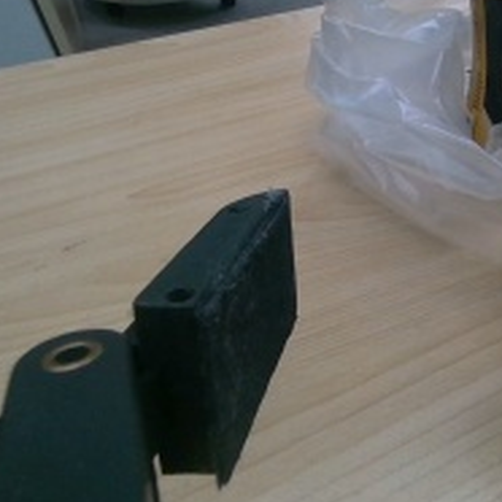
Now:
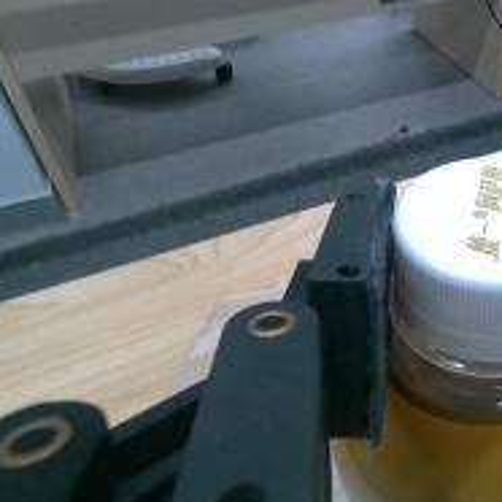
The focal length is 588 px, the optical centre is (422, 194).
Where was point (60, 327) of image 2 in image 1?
[182, 56]
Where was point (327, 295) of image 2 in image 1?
on the gripper
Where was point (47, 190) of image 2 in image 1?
hidden
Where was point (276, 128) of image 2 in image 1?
hidden
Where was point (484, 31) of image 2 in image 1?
out of view
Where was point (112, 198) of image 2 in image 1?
hidden
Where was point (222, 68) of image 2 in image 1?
out of view
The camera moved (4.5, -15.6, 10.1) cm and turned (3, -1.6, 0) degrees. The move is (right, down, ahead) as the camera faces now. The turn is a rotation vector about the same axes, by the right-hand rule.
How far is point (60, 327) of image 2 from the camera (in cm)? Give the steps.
In image 1: (182, 56)
Lens distortion: small
Corrected for the turn = (182, 56) rotated by (-3, 1.6, 0) degrees = (203, 89)
Parallax in y = 89 - 327 = -238 px
Pixels from centre = 89 - 194 = -105 px
Depth = (focal length * move down - pixels from centre * move ahead) / parallax = (588 * (-15.6) - (-105) * 10.1) / (-238) = (-9172.8 - (-1060.5)) / (-238) = -8112.3 / (-238) = 34.1 cm
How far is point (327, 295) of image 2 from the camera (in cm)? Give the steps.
In image 1: it moves with the camera, so can't triangulate
Depth by eye ~ 7.0 cm
